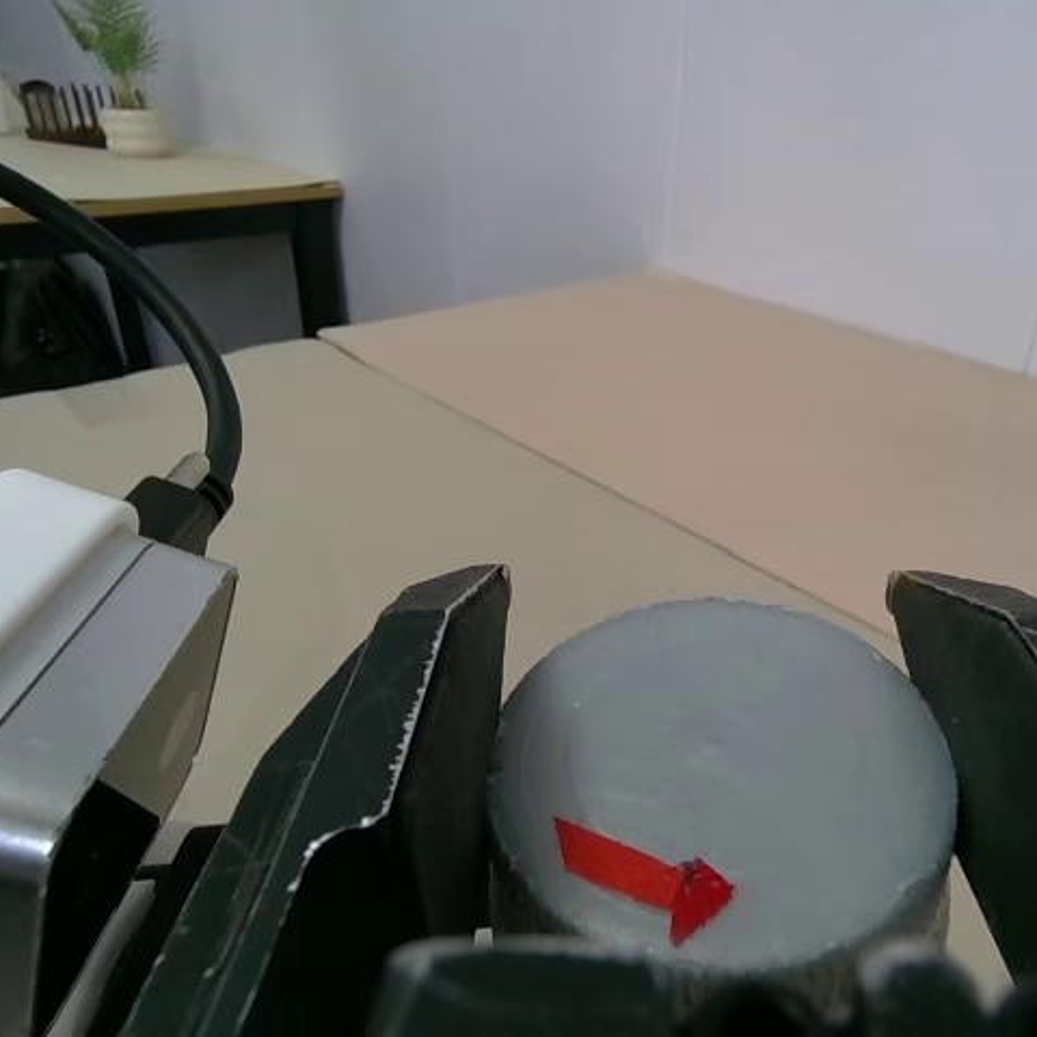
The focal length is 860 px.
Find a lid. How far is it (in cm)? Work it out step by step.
Location: (724, 770)
Edge pixels: (498, 739), (954, 837)
Size in pixels = sqrt((954 - 498)**2 + (837 - 739)**2) = 466 px
True size ~ 4.3 cm
Distance from the camera = focal length * true size / size in pixels = 860 * 4.3 / 466 = 7.9 cm
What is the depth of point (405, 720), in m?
0.07
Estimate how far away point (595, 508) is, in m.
0.44
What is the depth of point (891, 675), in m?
0.09
